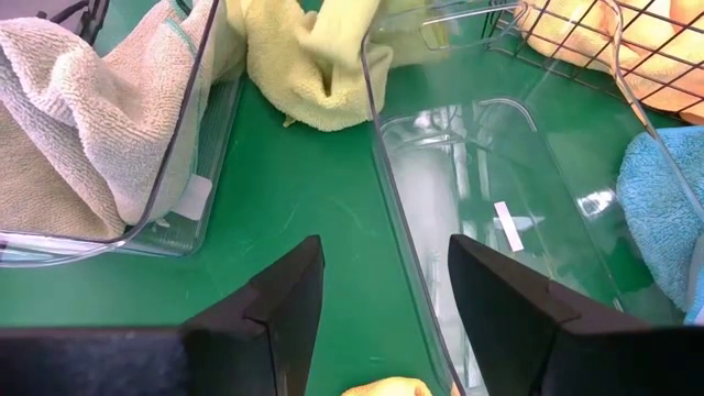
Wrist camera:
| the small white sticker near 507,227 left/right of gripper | right |
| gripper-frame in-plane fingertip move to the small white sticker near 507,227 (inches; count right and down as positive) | (4.5, 2.7) |
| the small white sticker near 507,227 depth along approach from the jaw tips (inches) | 6.6 |
